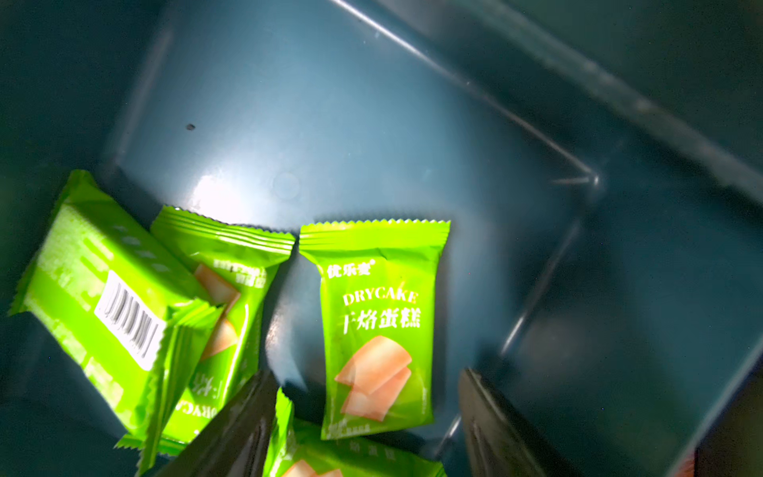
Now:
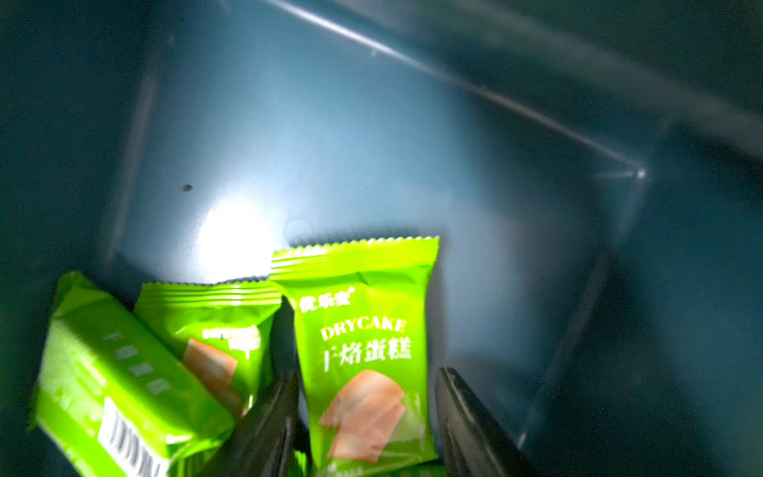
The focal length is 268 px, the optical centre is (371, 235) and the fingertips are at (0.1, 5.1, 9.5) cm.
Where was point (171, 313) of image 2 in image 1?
[187, 237]
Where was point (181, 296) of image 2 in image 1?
[198, 226]
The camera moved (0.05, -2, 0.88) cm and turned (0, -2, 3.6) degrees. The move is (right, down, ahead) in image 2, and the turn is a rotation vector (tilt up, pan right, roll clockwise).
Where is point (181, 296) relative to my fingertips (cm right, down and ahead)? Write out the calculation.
Same point in image 1: (198, 226)
Lens distortion: small, but non-square pixels can throw off triangulation
Estimated depth ~ 9.9 cm
Right of the camera ~ -7.0 cm
Down from the camera ~ 2.1 cm
Offset = (right, down, depth) - fingertips = (-7.0, 2.1, 9.9) - (0.1, 5.1, 9.5) = (-7.1, -3.0, 0.4) cm
Between the fingers? no
